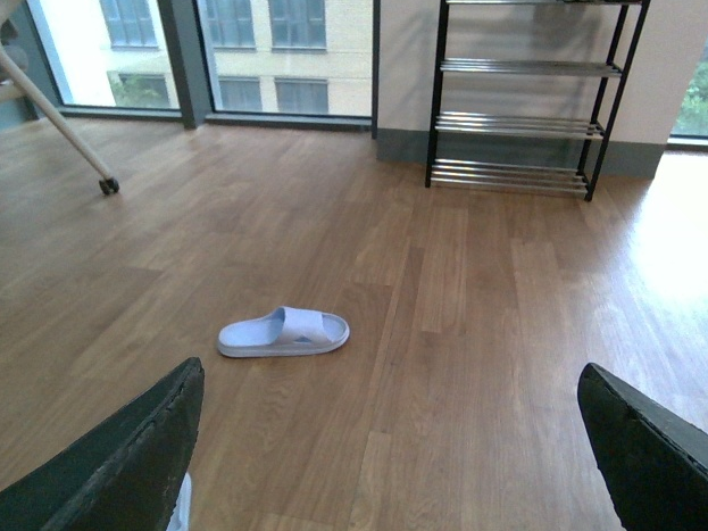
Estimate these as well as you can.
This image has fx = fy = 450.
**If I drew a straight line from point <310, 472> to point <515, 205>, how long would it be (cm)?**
About 109.8 centimetres

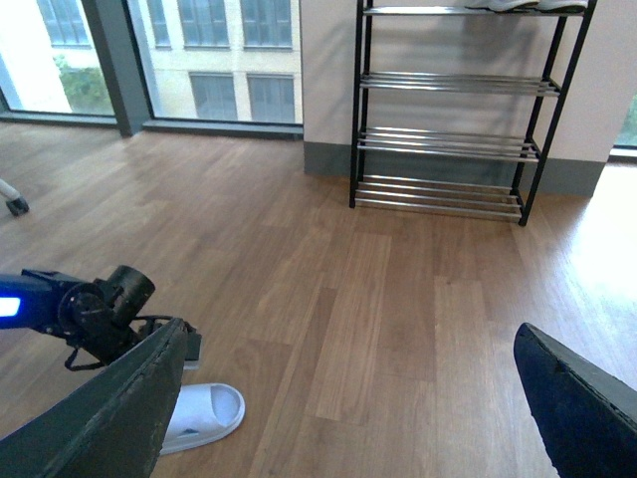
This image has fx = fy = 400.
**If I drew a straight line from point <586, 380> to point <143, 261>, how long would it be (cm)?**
About 105.0 centimetres

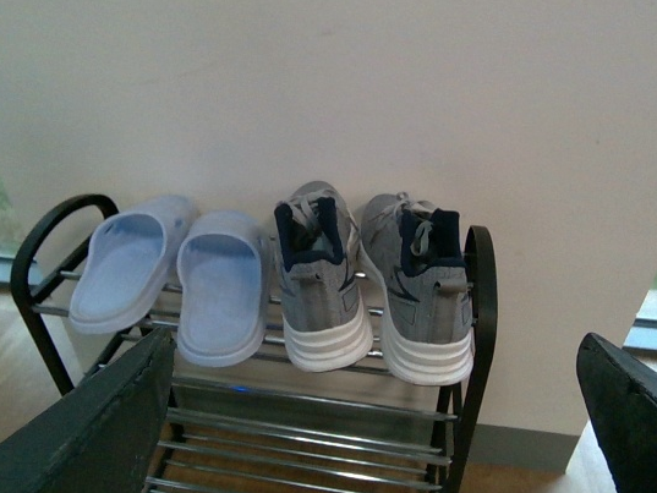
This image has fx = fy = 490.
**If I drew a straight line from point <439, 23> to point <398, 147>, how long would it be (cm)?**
About 12.6 centimetres

